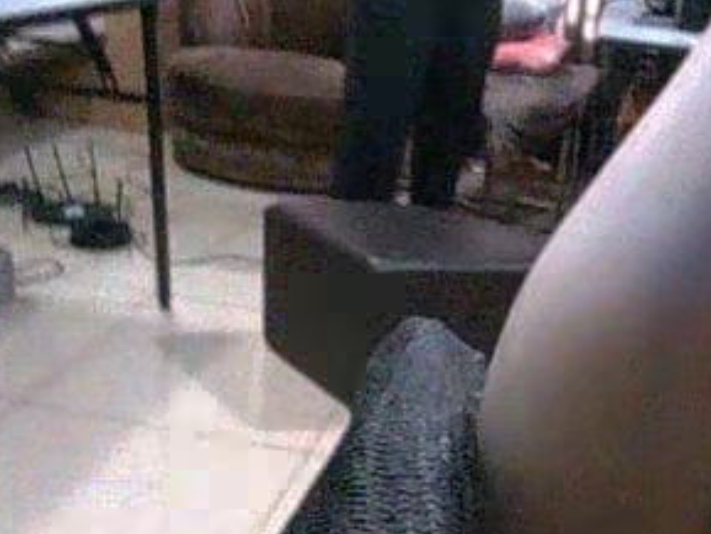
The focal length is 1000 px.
<question>Guess how far the point at (680, 244) is from the lens. Tell me briefly.</question>
<answer>About 6.2 centimetres.</answer>
<question>Estimate the distance from the camera to the point at (412, 513). Tell me briefly.</question>
<answer>Depth: 6.5 centimetres.</answer>
<question>depth from camera for the point at (665, 530)
Tell me briefly.</question>
<answer>6.6 centimetres or so.</answer>
<question>What's the distance to the point at (640, 276) from the camera position? Tell me briefly.</question>
<answer>About 6.4 centimetres.</answer>
